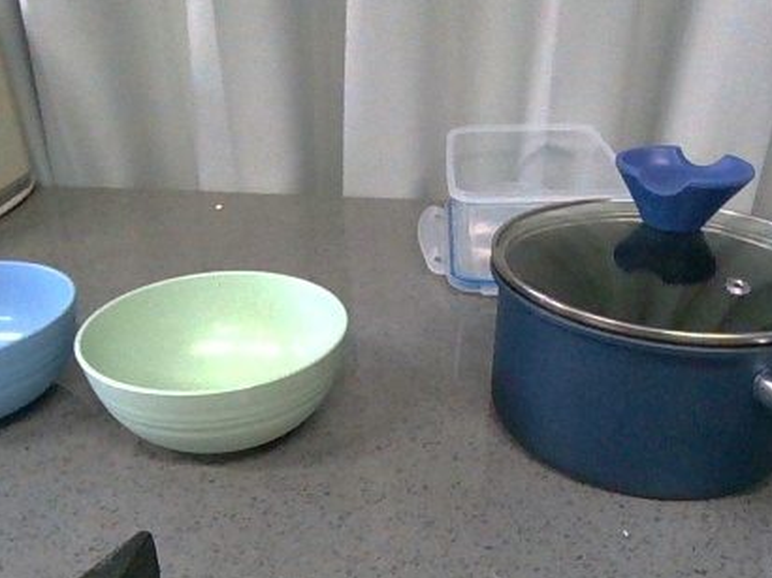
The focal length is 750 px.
**Question:** check: width of the green bowl < 0.3 m?
**Answer:** yes

**Question:** What's the distance from my viewpoint to the green bowl? (in meters)
**Answer:** approx. 0.43 m

